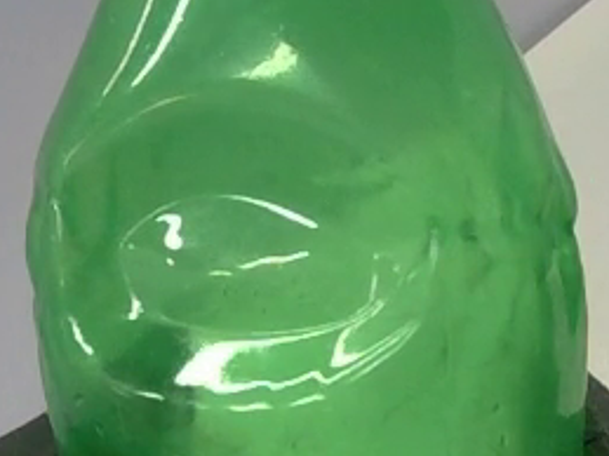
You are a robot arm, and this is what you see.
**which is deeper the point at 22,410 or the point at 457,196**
The point at 22,410

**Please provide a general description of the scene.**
A translucent green bottle fills most of the view, with bright reflections along its curved, moulded surface. Pale grey and off-white areas lie behind it, and dark areas are visible at the lower corners.

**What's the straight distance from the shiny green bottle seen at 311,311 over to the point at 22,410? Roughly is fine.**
73 centimetres

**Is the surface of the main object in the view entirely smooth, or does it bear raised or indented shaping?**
The surface bears moulded shaping, including a rounded oval contour.

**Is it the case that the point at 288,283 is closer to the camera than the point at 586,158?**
Yes

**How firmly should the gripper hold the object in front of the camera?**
Gently, with even pressure.

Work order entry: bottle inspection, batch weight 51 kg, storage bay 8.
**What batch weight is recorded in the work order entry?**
The recorded batch weight is 51 kg.

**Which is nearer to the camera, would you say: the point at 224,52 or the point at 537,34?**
The point at 224,52

